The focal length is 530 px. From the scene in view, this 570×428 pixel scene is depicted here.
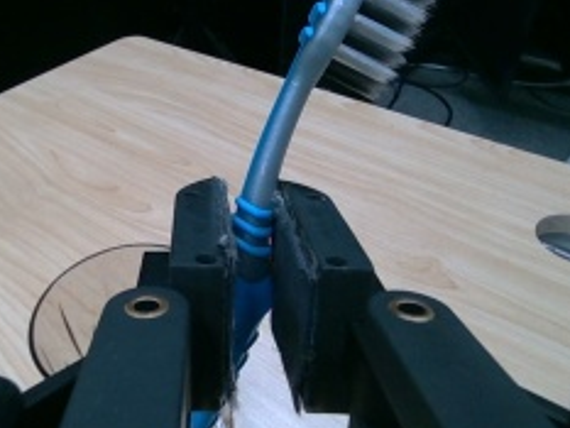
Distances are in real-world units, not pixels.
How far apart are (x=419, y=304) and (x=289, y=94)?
0.143 feet

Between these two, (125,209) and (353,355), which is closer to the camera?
(353,355)

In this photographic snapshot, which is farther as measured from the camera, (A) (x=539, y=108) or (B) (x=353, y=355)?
(A) (x=539, y=108)

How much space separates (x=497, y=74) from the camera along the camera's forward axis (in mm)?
1594

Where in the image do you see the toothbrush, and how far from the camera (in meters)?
(314,59), 0.095 meters

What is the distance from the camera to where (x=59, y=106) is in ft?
1.75

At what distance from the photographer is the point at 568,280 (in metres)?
0.36

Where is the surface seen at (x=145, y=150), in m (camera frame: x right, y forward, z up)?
(-0.127, 0.468, 0.058)

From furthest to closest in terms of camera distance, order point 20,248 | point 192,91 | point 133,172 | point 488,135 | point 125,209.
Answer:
point 488,135
point 192,91
point 133,172
point 125,209
point 20,248

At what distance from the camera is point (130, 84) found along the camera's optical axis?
1.858ft

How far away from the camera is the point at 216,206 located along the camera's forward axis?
0.317 feet

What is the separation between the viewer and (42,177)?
43.6 centimetres

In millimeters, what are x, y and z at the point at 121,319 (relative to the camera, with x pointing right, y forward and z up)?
(-22, 68, -14)

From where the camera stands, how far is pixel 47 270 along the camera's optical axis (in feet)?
1.16

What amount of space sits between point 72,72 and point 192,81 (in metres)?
0.15

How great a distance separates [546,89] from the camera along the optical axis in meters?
1.96

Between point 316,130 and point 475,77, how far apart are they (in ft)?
5.67

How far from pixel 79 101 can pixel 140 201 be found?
0.647 ft
